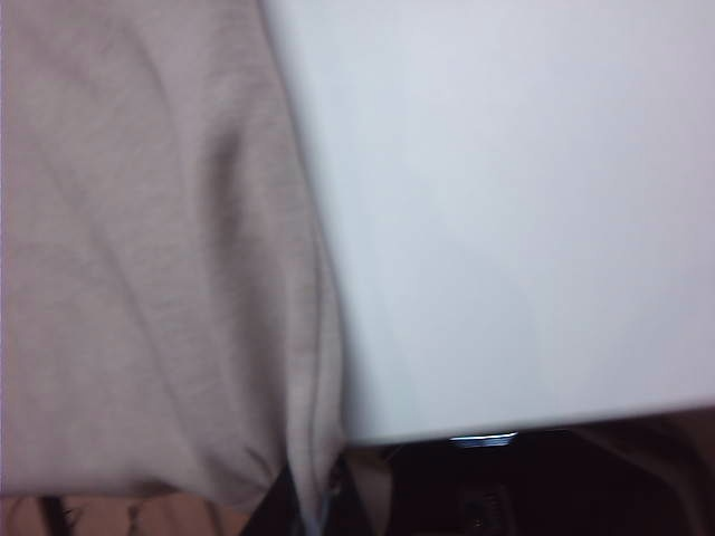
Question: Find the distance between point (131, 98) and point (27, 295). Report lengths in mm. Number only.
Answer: 75

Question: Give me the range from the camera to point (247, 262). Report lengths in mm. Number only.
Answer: 108

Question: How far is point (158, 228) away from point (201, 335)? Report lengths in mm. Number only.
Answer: 28

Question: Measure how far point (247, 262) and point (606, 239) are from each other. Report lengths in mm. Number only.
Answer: 69

